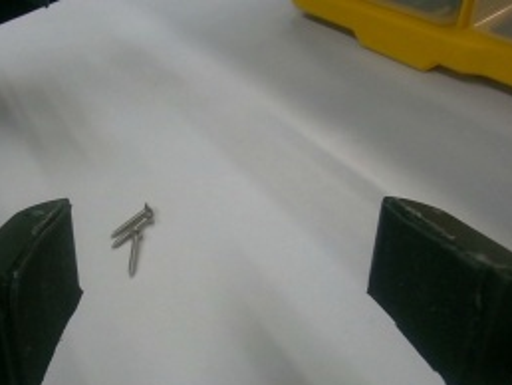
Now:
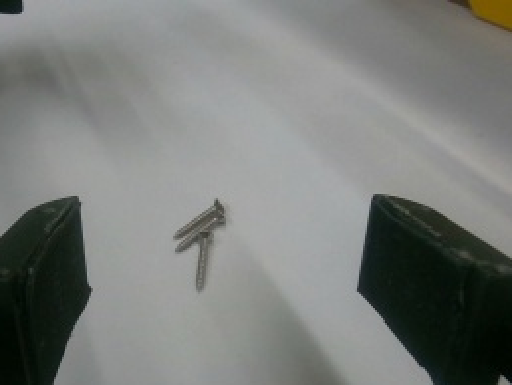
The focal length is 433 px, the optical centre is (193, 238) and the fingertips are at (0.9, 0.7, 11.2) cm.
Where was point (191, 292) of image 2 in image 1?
[124, 280]
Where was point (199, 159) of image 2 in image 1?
[131, 172]
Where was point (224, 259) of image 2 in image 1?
[154, 253]
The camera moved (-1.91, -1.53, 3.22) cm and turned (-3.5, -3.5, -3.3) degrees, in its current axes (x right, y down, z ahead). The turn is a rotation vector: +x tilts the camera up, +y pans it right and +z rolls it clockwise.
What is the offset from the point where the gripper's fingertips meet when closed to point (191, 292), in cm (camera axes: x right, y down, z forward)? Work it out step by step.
In image 1: (124, 280)
Lens distortion: small
Without the rotation = (124, 280) rotated by (3.5, 3.5, 3.3) degrees = (150, 250)
Shift in y = 250 - 292 = -42 px
Pixels from centre = 250 - 238 = 12 px
Depth = (focal length * move down - pixels from centre * move ahead) / shift = (433 * (-1.53) - 12 * 3.22) / (-42) = (-662.49 - 38.64) / (-42) = -701.13 / (-42) = 16.7 cm
Right of the camera = (x - centre x) * depth / focal length = (191 - 193) * 16.7 / 433 = -0.1 cm
Down from the camera = (y - centre y) * depth / focal length = (292 - 238) * 16.7 / 433 = 2.1 cm
Offset = (right, down, depth) - fingertips = (-0.1, 2.1, 16.7) - (0.9, 0.7, 11.2) = (-1.0, 1.4, 5.5) cm
If I closed now, would that point be between the fingertips? no
